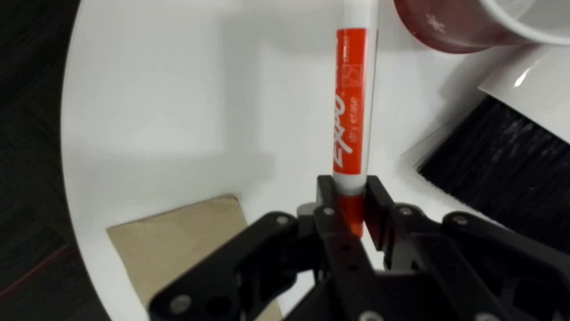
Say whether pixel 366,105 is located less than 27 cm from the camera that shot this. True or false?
True
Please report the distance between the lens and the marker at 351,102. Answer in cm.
14.1 cm
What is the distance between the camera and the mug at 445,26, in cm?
16.8 cm
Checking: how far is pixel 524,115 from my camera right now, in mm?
203 mm
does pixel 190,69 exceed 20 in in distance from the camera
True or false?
False
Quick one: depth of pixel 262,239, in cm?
10.8 cm
